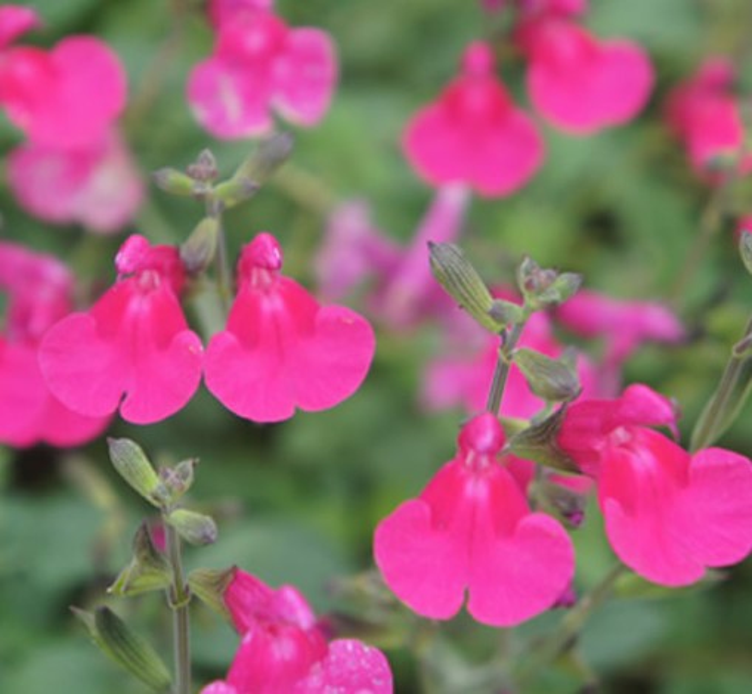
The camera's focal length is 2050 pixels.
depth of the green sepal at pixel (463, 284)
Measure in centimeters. Around 20.7 cm.
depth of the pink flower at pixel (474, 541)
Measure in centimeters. Around 20.8 cm.
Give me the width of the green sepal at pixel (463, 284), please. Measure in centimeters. I'd estimate 0.4 cm.
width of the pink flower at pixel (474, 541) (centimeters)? Maybe 1.7 cm.
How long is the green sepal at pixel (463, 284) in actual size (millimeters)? Best guess, 12 mm.
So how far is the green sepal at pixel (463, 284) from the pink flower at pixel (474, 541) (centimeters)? Estimated: 2.6 cm.
